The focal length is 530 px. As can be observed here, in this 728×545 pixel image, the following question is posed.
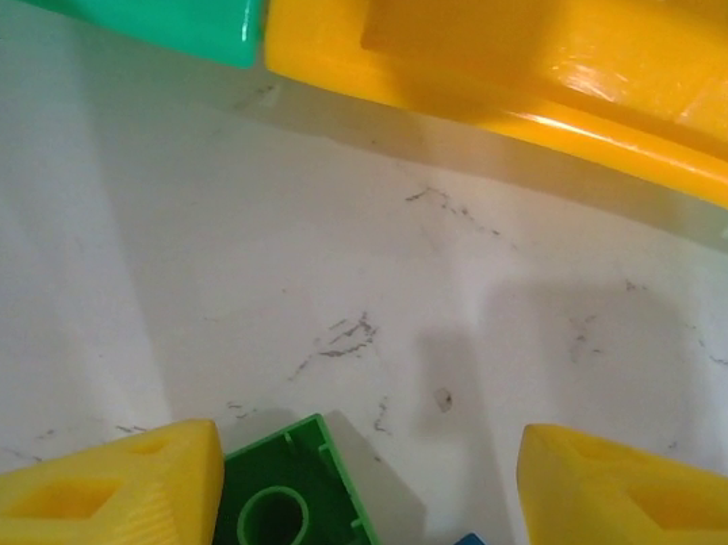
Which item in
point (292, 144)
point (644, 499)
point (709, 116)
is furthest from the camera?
point (292, 144)

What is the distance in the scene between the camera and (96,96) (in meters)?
0.114

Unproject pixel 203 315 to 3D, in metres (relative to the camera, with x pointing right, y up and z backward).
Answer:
(-0.034, -0.009, -0.114)

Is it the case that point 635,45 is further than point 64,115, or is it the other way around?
point 64,115

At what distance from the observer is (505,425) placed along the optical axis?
0.124 metres

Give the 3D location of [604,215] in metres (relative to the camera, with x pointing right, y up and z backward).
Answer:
(0.061, 0.014, -0.133)

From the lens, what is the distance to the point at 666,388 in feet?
0.434

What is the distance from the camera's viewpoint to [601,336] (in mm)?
130

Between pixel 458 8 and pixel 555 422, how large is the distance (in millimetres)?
94

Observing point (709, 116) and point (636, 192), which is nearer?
point (709, 116)

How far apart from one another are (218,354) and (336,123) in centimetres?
5.8

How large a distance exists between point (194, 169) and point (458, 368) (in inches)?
2.93

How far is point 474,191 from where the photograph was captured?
12.7 cm

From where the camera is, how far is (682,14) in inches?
3.38

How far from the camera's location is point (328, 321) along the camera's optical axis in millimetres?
118

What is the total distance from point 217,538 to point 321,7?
92mm

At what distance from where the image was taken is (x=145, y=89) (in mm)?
116

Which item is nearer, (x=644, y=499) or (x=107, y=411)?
(x=644, y=499)

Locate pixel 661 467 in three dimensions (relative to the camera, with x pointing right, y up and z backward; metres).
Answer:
(0.042, -0.028, -0.074)

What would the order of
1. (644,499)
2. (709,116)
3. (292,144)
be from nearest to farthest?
(644,499) → (709,116) → (292,144)

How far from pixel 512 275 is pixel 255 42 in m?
0.077

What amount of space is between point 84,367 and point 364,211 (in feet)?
0.224

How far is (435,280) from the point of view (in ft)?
0.406
